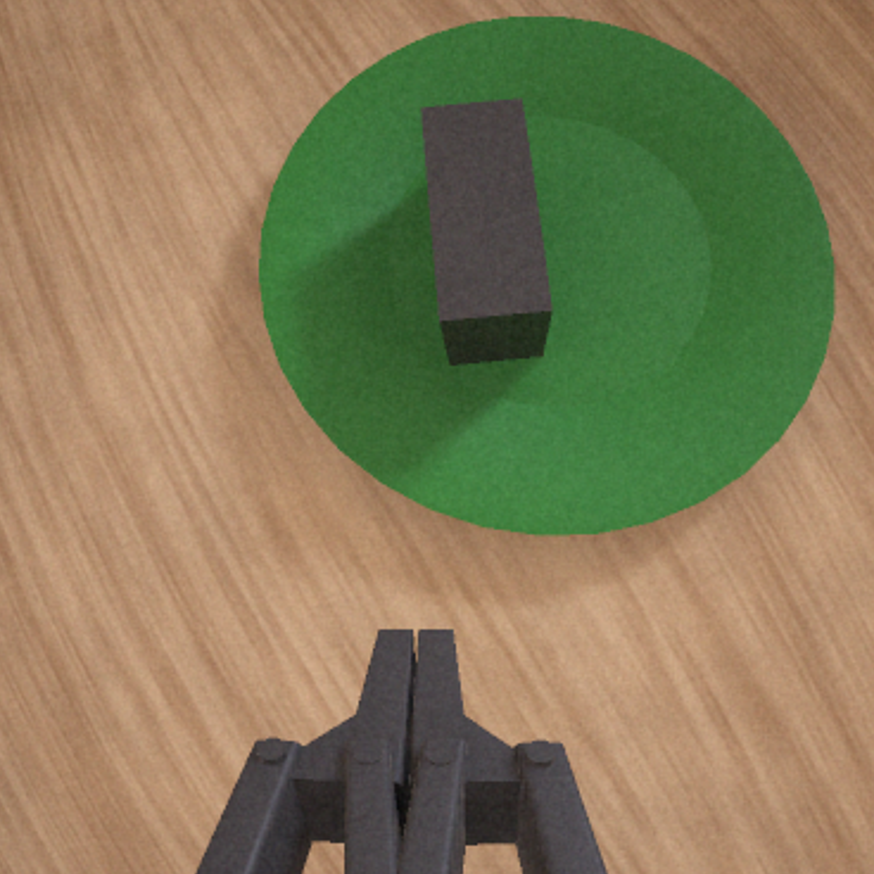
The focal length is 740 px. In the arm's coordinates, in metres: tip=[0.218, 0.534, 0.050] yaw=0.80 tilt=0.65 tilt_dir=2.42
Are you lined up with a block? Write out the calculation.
Block: pixel (485, 231)
Spot straight below the gripper: (449, 628)
Offset right in the image ≈ 0.012 m
Offset up in the image ≈ 0.109 m
Image right, in the arm's axes = (cos(yaw), sin(yaw)) = (cos(0.80), sin(0.80)) = (0.697, 0.717)
Image up, in the arm's axes = (-sin(yaw), cos(yaw)) = (-0.717, 0.697)
Move = offset right · image right + offset up · image up = 0.012 · (0.697, 0.717) + 0.109 · (-0.717, 0.697) = (-0.070, 0.085) m
New position = tip + move = (0.218, 0.534) + (-0.070, 0.085) = (0.148, 0.619) m
Distance to move = √((-0.070)² + 0.085²) = 0.110 m
Lined up (within 0.02 m)? 0.110 ≥ 0.02, so no
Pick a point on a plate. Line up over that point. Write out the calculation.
Plate: pixel (635, 267)
Spot straight below the gripper: (449, 628)
Offset right in the image ≈ 0.062 m
Offset up in the image ≈ 0.119 m
Image right, in the arm's axes = (cos(yaw), sin(yaw)) = (cos(0.80), sin(0.80)) = (0.697, 0.717)
Image up, in the arm's axes = (-sin(yaw), cos(yaw)) = (-0.717, 0.697)
Move = offset right · image right + offset up · image up = 0.062 · (0.697, 0.717) + 0.119 · (-0.717, 0.697) = (-0.042, 0.127) m
New position = tip + move = (0.218, 0.534) + (-0.042, 0.127) = (0.176, 0.661) m
Distance to move = √((-0.042)² + 0.127²) = 0.134 m
Lined up to begin with (within 0.02 m)? 0.134 ≥ 0.02, so no
